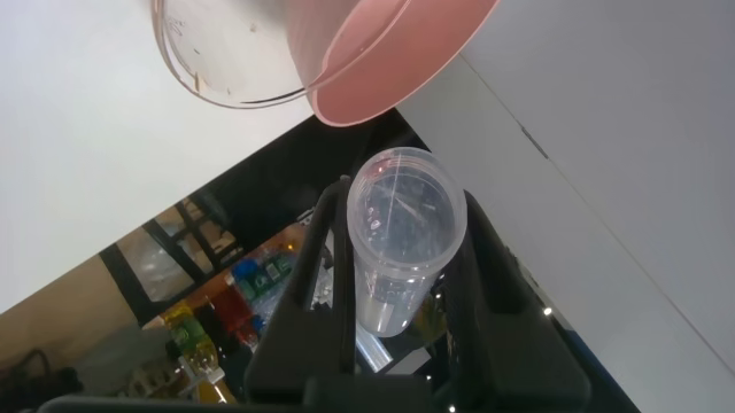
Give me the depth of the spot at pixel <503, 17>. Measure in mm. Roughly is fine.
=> 341 millimeters.
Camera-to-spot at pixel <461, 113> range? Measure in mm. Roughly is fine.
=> 512 millimeters.
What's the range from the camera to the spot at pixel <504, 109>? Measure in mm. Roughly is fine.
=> 424 millimeters.
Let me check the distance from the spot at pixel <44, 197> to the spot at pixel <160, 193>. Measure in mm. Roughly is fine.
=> 94 millimeters.
